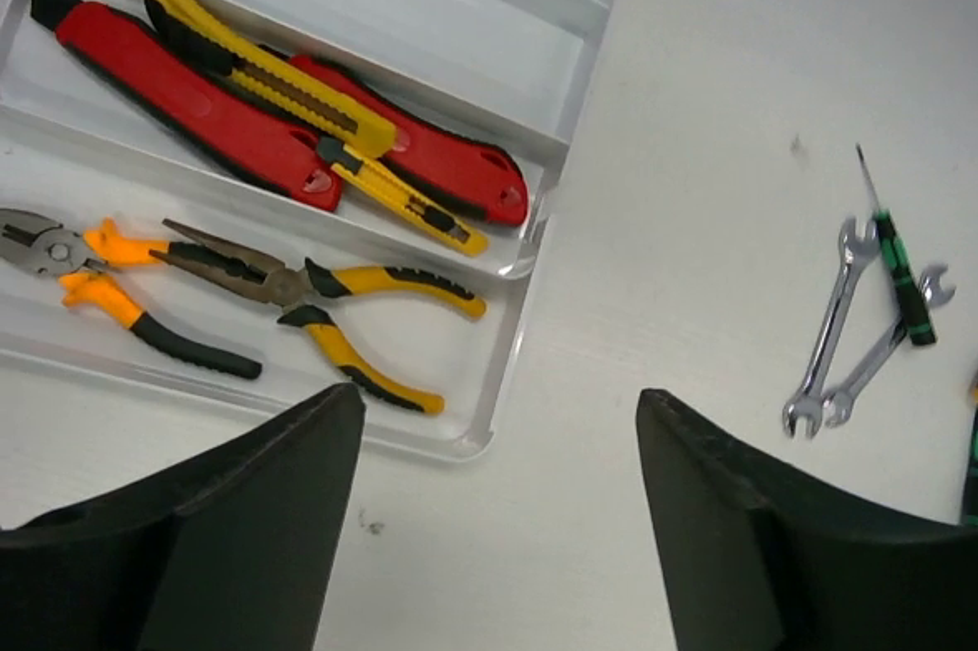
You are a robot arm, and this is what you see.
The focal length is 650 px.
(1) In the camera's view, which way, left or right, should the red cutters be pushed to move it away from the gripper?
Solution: left
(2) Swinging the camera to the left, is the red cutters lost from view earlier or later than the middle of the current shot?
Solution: later
